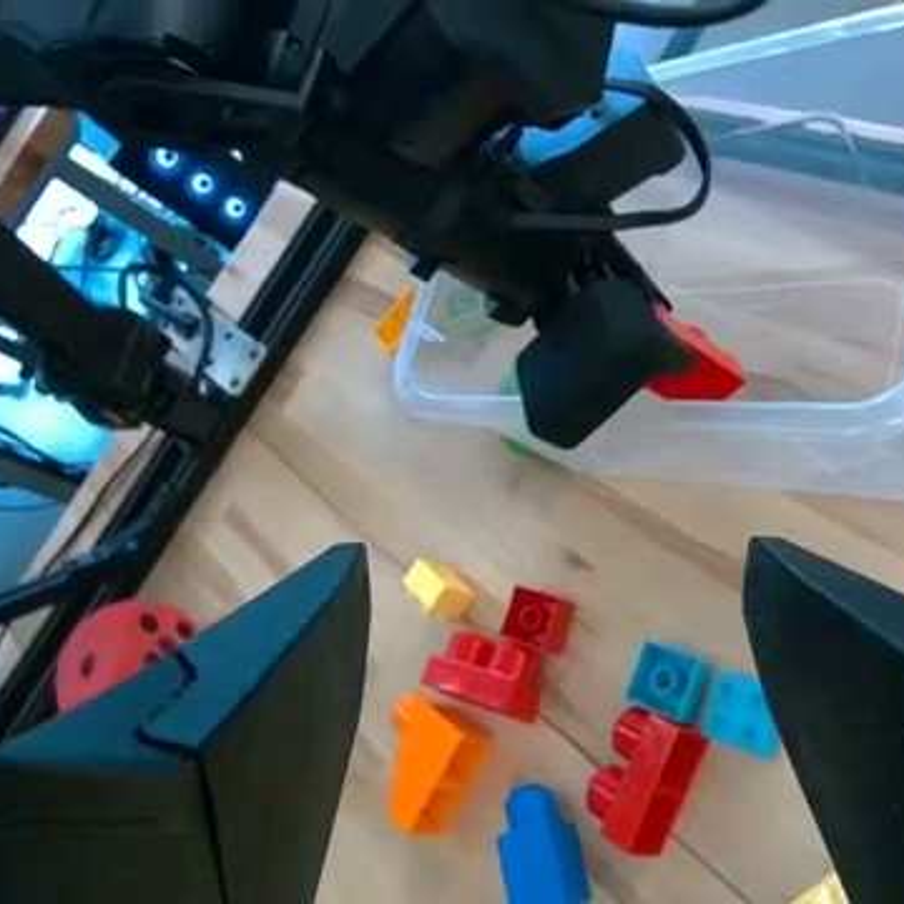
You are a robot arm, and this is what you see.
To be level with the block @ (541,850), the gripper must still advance 214mm.
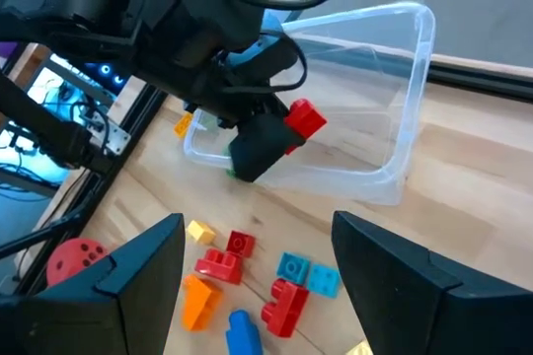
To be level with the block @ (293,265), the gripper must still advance 246mm.
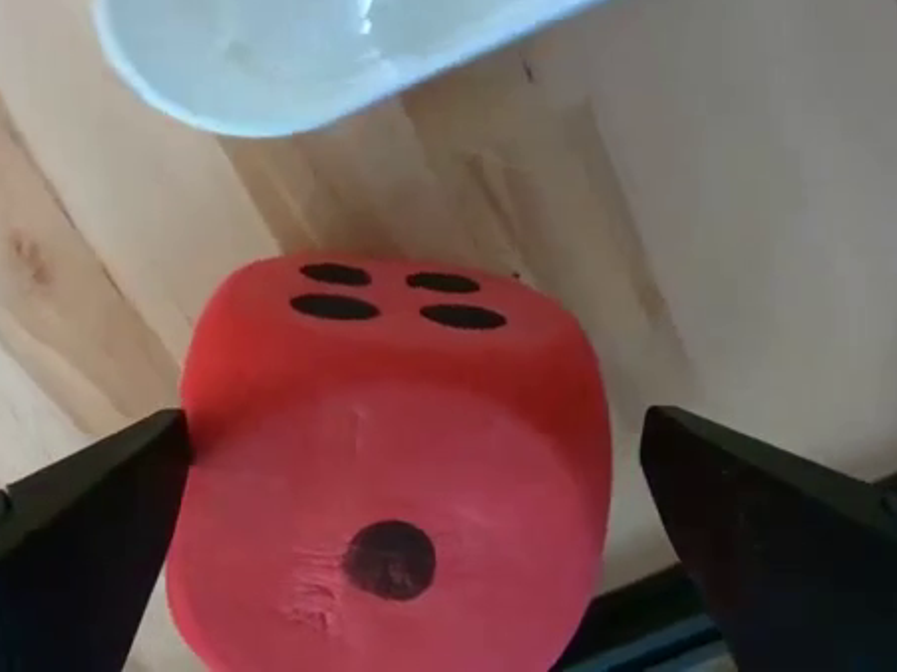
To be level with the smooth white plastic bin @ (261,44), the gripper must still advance 70mm.
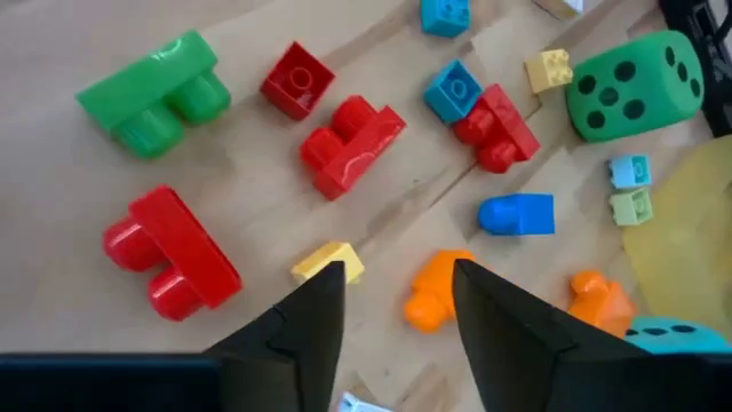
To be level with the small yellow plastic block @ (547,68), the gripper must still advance 254mm.
